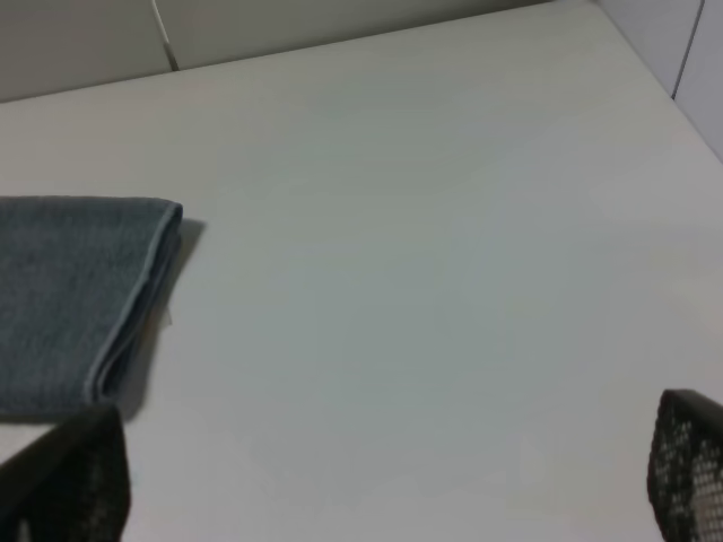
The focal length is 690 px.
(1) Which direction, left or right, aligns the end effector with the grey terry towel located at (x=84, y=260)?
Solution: left
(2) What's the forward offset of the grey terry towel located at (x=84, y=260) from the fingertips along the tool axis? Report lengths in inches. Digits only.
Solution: 14.3
